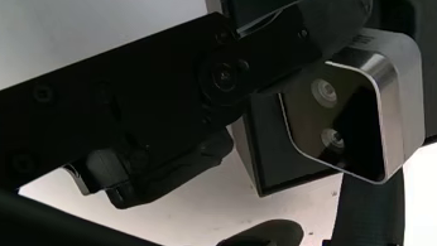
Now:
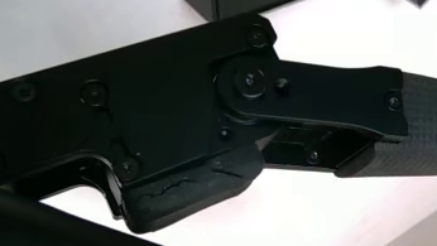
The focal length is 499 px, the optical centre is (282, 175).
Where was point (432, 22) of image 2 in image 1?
out of view
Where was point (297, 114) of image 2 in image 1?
moved
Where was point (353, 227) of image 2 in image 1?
out of view
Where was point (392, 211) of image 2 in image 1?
out of view
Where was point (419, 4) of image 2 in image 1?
out of view
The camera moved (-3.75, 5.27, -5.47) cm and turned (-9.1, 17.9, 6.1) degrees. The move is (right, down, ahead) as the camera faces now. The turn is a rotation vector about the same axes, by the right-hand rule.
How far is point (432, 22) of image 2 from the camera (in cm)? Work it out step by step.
In image 1: out of view, so can't triangulate
Depth ≈ 41.2 cm
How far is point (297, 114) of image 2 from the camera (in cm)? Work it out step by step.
In image 1: it moved, so can't triangulate
Depth ≈ 9.0 cm
